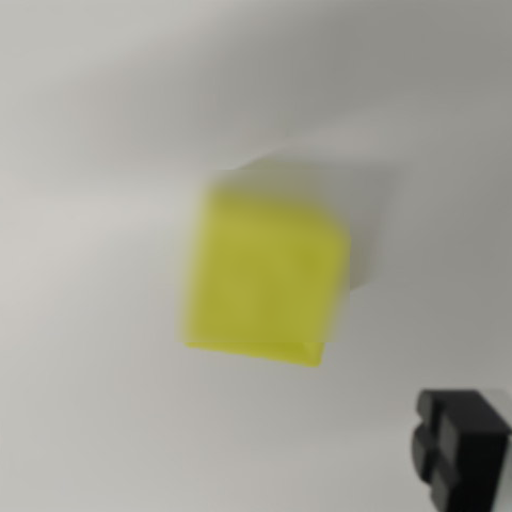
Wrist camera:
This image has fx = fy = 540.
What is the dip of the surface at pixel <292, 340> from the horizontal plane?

2 deg

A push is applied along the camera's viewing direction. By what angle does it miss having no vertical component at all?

72 deg

